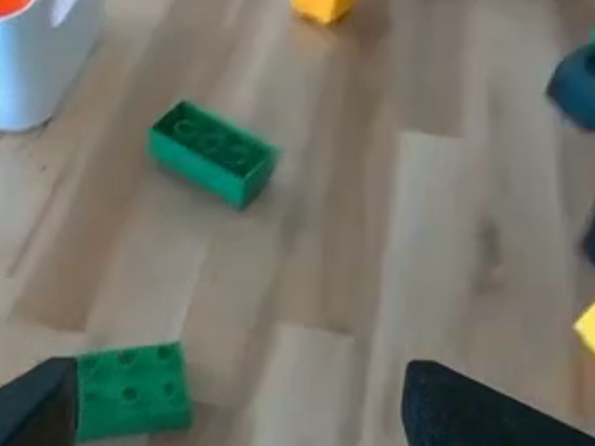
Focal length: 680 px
What's the distance to the loose green block located at (130,392) from the camera position? Tell me briefly. Answer: Close to 26.8 centimetres.
What depth does the camera see the point at (168,340) at? Tell me briefly. Answer: The depth is 30.5 centimetres.
Which of the point at (250,1) and the point at (392,214) is at the greater distance from the camera? Tell me briefly. Answer: The point at (250,1) lies farther out.
Is it more than 20 centimetres from the camera to the point at (401,223)? Return a boolean. Answer: True
What's the as-the-crow-flies distance from the loose green block located at (130,392) to the point at (275,223)? Tell me briefly. Answer: Roughly 12.4 centimetres.
